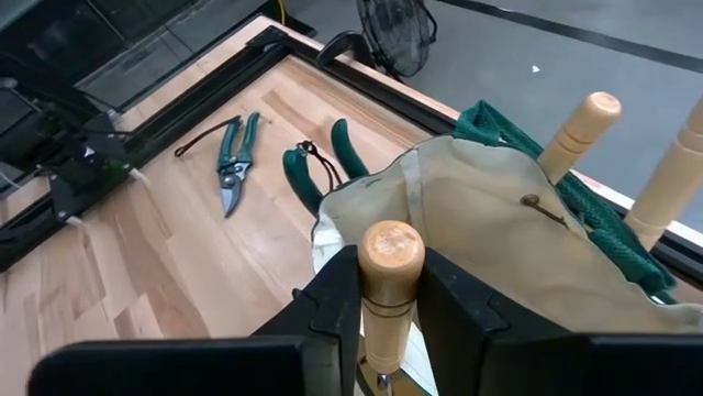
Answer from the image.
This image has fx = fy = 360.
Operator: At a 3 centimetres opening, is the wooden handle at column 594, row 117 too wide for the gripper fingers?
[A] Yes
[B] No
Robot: B
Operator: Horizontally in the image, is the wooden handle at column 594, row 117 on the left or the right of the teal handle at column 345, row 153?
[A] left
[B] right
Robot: B
